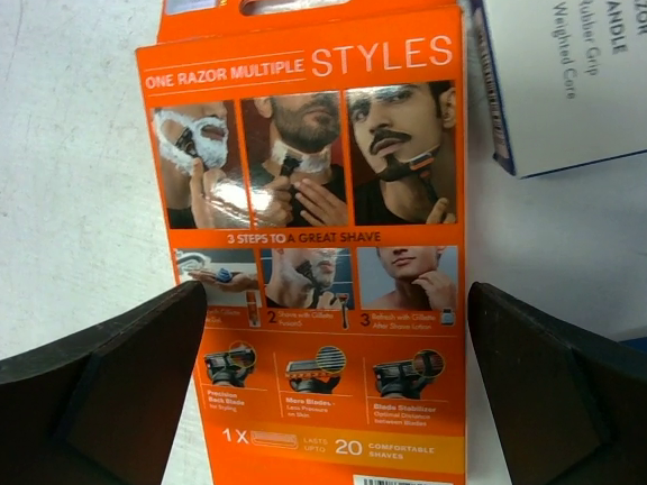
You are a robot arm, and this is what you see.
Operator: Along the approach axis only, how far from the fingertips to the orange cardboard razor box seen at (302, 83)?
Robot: 2.9 centimeters
